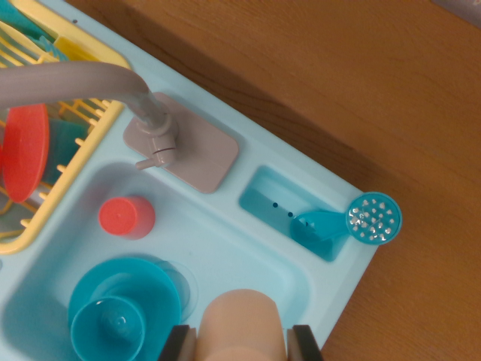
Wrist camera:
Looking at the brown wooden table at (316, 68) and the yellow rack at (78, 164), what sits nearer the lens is the yellow rack.
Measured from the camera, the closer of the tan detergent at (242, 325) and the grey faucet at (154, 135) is the tan detergent.
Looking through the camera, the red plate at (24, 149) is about 382 mm away.
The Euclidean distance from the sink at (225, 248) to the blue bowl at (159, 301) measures 75 mm.
